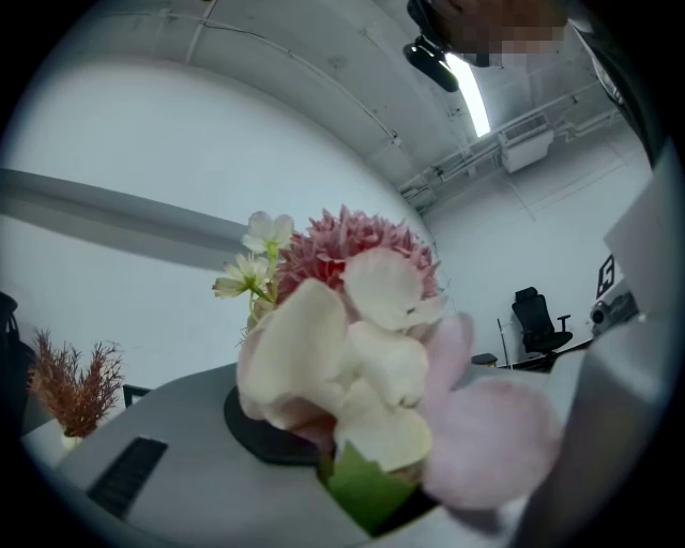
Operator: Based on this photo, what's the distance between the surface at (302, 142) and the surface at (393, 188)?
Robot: roughly 1.60 metres
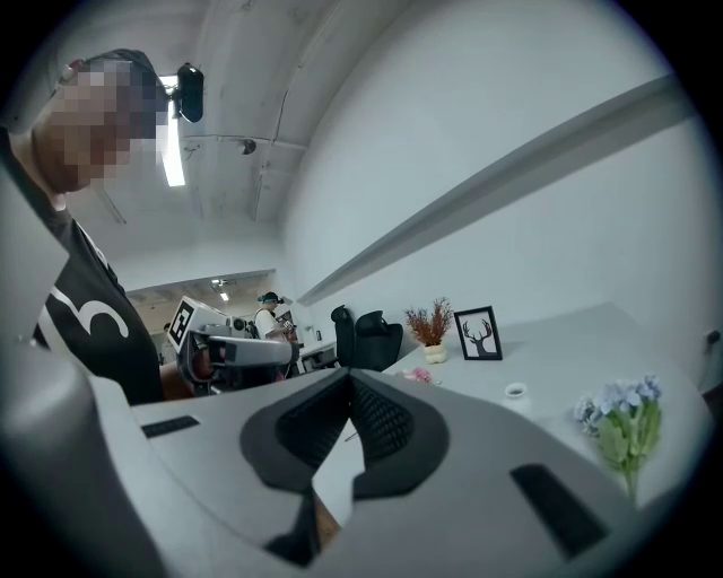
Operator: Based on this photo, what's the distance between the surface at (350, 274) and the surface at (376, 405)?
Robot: roughly 1.60 metres
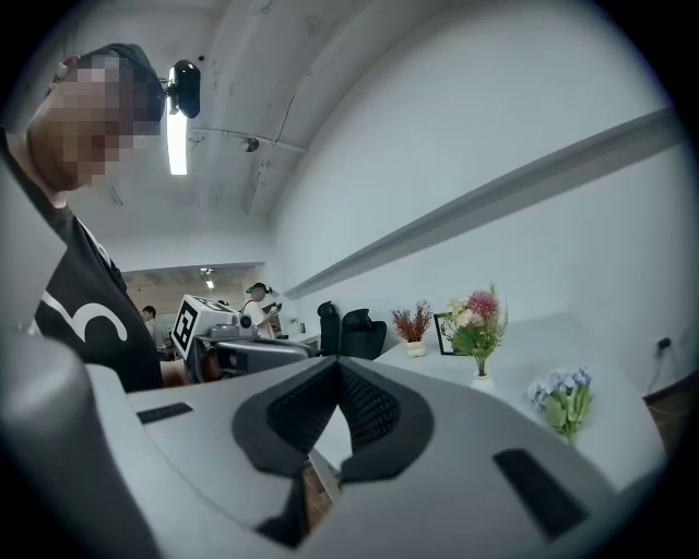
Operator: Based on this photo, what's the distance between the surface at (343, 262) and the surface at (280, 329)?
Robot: roughly 2.12 metres
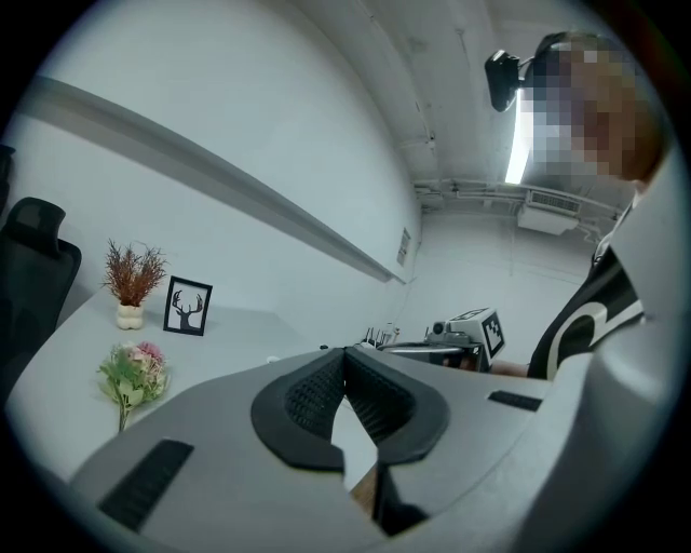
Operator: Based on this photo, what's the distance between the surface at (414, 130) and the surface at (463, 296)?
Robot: roughly 2.49 metres
